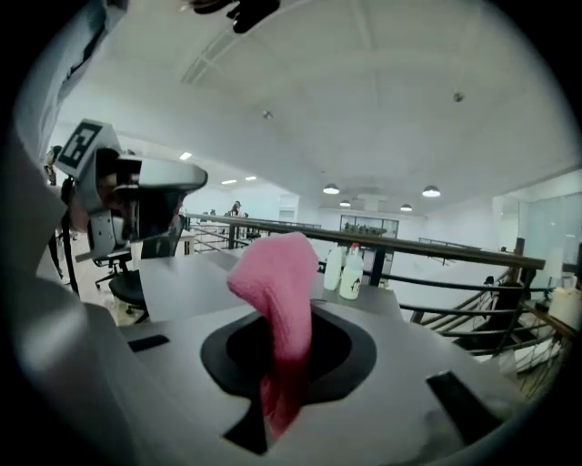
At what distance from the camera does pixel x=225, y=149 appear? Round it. 2.8 metres
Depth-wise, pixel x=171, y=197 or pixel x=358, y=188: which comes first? pixel x=171, y=197
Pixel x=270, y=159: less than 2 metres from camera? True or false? false
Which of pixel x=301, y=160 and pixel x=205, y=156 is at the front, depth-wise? pixel x=205, y=156
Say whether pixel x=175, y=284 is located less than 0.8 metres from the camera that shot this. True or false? true
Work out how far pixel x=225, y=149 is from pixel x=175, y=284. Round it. 3.3 metres
